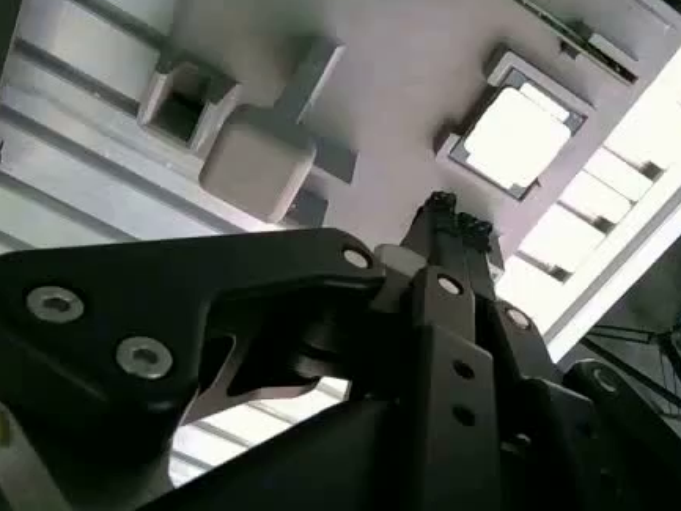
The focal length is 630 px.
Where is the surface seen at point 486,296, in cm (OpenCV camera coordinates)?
(3.2, 0.9, 13.3)

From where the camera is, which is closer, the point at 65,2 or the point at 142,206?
the point at 65,2

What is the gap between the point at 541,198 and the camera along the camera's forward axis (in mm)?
342

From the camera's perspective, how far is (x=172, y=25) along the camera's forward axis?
32.0 cm

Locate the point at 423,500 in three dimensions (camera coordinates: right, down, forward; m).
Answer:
(0.009, 0.026, 0.065)

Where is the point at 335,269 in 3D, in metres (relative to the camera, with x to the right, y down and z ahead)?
(-0.001, 0.003, 0.109)

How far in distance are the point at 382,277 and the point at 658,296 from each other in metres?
1.425

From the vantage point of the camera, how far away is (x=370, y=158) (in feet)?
1.119

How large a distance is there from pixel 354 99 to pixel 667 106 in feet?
0.539

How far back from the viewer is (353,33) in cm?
31.1

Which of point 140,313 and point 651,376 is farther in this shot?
point 651,376

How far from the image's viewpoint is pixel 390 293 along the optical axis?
0.119 meters

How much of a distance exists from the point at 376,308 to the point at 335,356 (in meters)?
0.011

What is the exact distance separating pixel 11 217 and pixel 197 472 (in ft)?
0.756

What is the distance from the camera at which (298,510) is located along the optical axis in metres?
0.067

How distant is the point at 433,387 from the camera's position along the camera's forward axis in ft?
0.274

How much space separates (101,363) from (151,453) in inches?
0.48

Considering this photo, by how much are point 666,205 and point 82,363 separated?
1.152ft

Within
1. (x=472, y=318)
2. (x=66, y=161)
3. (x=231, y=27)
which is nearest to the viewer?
(x=472, y=318)

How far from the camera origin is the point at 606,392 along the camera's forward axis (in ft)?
0.362

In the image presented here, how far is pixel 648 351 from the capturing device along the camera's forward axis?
1319 millimetres

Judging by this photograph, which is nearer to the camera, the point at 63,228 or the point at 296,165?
the point at 296,165

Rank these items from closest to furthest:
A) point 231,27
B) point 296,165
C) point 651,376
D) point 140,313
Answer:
1. point 140,313
2. point 296,165
3. point 231,27
4. point 651,376
